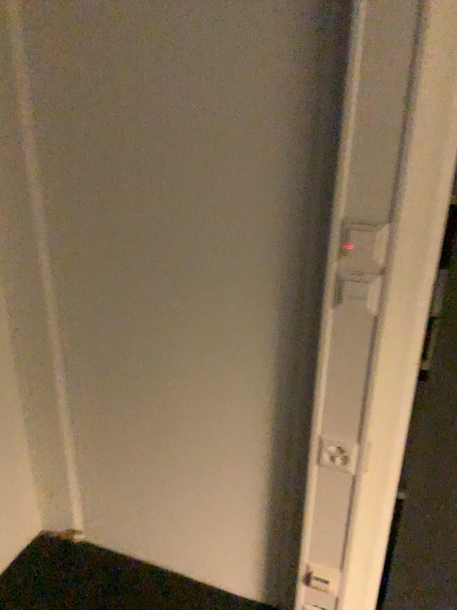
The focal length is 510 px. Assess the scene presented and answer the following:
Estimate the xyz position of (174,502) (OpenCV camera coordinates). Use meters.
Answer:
(-0.16, 0.62, 1.54)

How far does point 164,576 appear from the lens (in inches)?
64.6

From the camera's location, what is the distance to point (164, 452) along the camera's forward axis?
1.48 metres

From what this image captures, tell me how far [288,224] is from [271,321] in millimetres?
240

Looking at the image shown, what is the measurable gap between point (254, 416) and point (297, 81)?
81 centimetres

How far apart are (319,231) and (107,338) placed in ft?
2.19

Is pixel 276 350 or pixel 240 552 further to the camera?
pixel 240 552

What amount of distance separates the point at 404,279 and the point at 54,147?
2.88 feet

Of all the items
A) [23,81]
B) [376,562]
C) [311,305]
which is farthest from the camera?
[376,562]

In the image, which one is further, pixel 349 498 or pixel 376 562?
pixel 376 562

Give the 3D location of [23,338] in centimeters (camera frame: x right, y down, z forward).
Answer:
(-60, 12, 149)

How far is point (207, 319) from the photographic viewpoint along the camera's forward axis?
4.17 feet

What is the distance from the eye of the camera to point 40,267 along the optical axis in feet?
4.55

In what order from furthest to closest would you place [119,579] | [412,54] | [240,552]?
[119,579]
[240,552]
[412,54]

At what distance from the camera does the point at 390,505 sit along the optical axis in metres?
1.32

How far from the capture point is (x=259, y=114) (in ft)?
3.47

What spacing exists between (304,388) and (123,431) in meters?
0.60

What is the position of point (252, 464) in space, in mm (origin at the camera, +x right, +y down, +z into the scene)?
(67, 453, 1382)

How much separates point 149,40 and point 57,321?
2.56 ft

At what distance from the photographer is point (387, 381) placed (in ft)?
3.74

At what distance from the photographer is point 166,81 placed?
1.10 meters

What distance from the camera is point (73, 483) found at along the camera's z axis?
1664 millimetres
